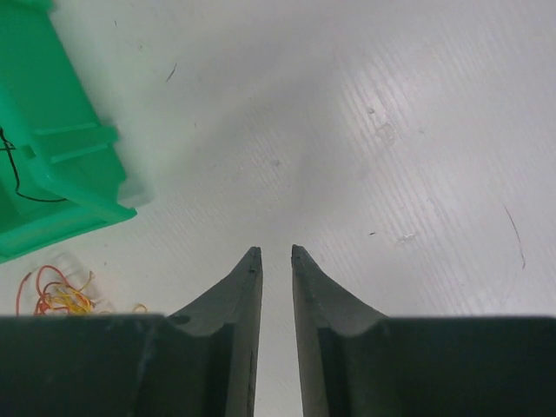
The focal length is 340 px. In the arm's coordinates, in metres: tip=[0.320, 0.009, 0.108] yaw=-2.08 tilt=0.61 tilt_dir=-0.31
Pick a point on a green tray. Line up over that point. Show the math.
Green tray: at (70, 148)
Where the gripper would land: (295, 199)
Gap right in the image ~ -0.125 m
Gap up in the image ~ 0.040 m
Image right, in the arm's axes = (cos(yaw), sin(yaw)) = (cos(-2.08), sin(-2.08)) = (-0.487, -0.873)
Image up, in the arm's axes = (-sin(yaw), cos(yaw)) = (0.873, -0.487)
Move = gap right * image right + gap up * image up = -0.125 * (-0.487, -0.873) + 0.040 * (0.873, -0.487) = (0.096, 0.090) m
Target = tip + move = (0.320, 0.009) + (0.096, 0.090) = (0.416, 0.099) m
Length of the move = sqrt(0.096**2 + 0.090**2) = 0.132 m
Lined up before moving (within 0.02 m)? 0.132 >= 0.02, so no
